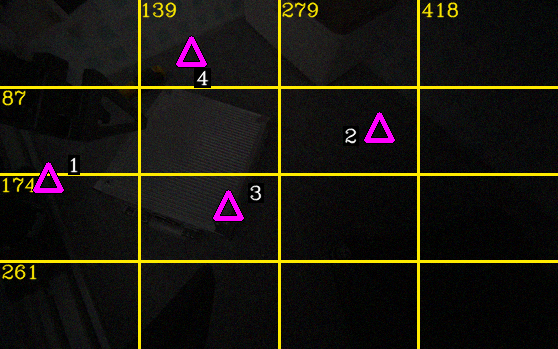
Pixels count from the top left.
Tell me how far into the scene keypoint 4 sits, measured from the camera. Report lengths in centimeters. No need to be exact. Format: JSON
{"result_cm": 50}
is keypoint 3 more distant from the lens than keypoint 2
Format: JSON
{"result": false}
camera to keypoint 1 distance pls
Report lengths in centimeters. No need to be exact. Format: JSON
{"result_cm": 34}
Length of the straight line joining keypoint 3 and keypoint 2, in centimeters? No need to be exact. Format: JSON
{"result_cm": 37}
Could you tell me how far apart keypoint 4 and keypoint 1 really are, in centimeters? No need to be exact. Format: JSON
{"result_cm": 38}
